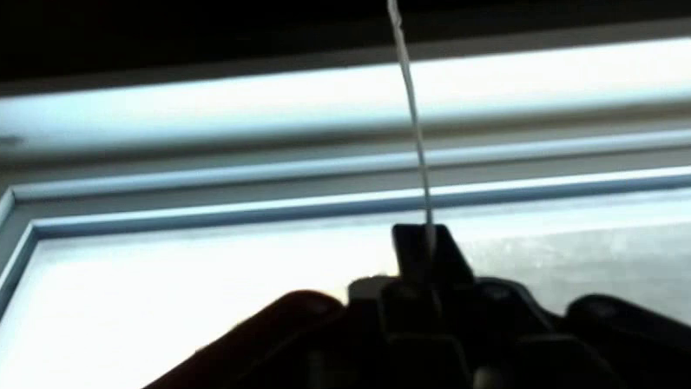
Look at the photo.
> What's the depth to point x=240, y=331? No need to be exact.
11 centimeters
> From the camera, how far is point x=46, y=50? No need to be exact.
67 centimeters
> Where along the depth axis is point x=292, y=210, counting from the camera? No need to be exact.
50 centimeters
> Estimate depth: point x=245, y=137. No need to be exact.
52 centimeters
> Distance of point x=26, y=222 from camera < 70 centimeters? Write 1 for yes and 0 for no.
1
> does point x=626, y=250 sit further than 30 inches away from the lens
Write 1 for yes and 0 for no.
0
